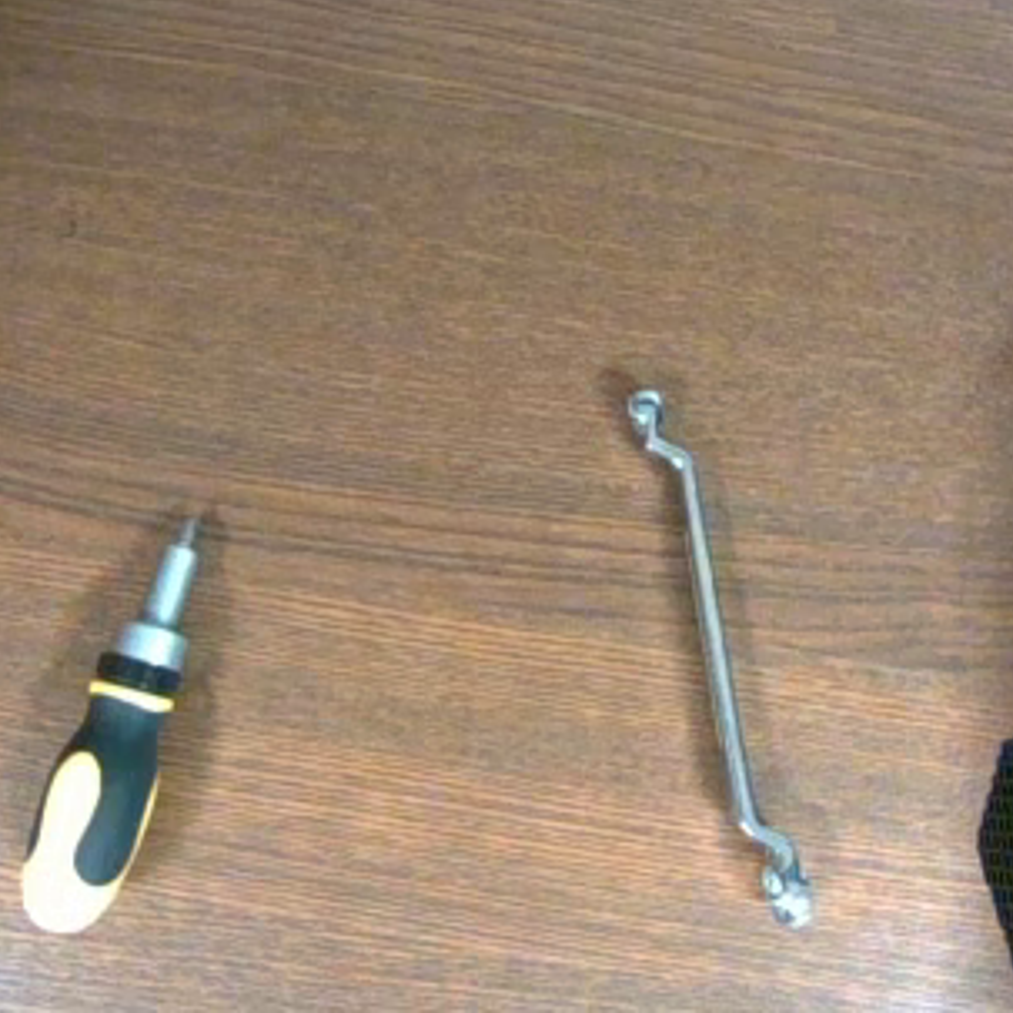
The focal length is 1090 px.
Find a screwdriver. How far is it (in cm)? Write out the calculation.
Location: (101, 783)
Edge pixels: (50, 931), (196, 529)
Span in pixels = √((196 − 50)² + (931 − 529)²) = 428 px
Real span ≈ 11.8 cm
Distance = focal length × real span ÷ span in pixels = 1090 × 11.8 ÷ 428 = 30.1 cm
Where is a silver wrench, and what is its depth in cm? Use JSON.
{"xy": [787, 884], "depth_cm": 31.4}
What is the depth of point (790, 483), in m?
0.355
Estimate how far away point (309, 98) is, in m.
0.381
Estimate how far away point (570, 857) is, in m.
0.326
